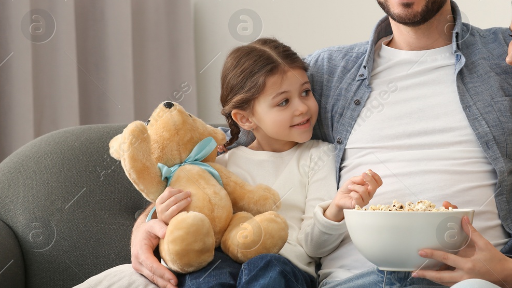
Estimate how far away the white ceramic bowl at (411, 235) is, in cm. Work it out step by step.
Edges: (344, 220), (472, 219)
True size ≈ 20.4 cm
Size in pixels = √((472 − 344)² + (220 − 219)²) = 128 px
Focal length ≈ 2690 px
Depth = focal length × true size ÷ size in pixels = 2690 × 20.4 ÷ 128 = 428.7 cm
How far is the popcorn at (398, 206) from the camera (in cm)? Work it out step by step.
Edges: (355, 208), (453, 208)
True size ≈ 15.8 cm
Size in pixels = 453 − 355 = 98 px
Depth = focal length × true size ÷ size in pixels = 2690 × 15.8 ÷ 98 = 433.7 cm
